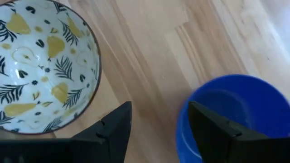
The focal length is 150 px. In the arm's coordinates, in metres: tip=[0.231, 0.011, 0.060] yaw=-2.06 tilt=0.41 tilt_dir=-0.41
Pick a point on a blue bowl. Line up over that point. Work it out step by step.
Blue bowl: pixel (244, 108)
Going straight down, the gripper lands at: (158, 99)
Gap right in the picture ≈ 0.101 m
Gap up in the picture ≈ -0.011 m
Picture right, in the arm's axes = (cos(yaw), sin(yaw)) = (cos(-2.06), sin(-2.06)) = (-0.470, -0.883)
Picture up, in the arm's axes = (-sin(yaw), cos(yaw)) = (0.883, -0.470)
Move = gap right × picture right + gap up × picture up = 0.101 × (-0.470, -0.883) + (-0.011) × (0.883, -0.470) = (-0.057, -0.084) m
Goal = tip + move = (0.231, 0.011) + (-0.057, -0.084) = (0.174, -0.073) m
Length of the move = √((-0.057)² + (-0.084)²) = 0.102 m
Lined up to begin with (within 0.02 m)? 0.102 ≥ 0.02, so no
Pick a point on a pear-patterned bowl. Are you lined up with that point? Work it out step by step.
Pear-patterned bowl: pixel (43, 64)
Going straight down, the gripper lands at: (158, 99)
Gap right in the picture ≈ -0.127 m
Gap up in the picture ≈ 0.039 m
Picture right, in the arm's axes = (cos(yaw), sin(yaw)) = (cos(-2.06), sin(-2.06)) = (-0.470, -0.883)
Picture up, in the arm's axes = (-sin(yaw), cos(yaw)) = (0.883, -0.470)
Move = gap right × picture right + gap up × picture up = -0.127 × (-0.470, -0.883) + 0.039 × (0.883, -0.470) = (0.094, 0.094) m
Goal = tip + move = (0.231, 0.011) + (0.094, 0.094) = (0.325, 0.105) m
Length of the move = √(0.094² + 0.094²) = 0.133 m
Lined up (within 0.02 m)? 0.133 ≥ 0.02, so no
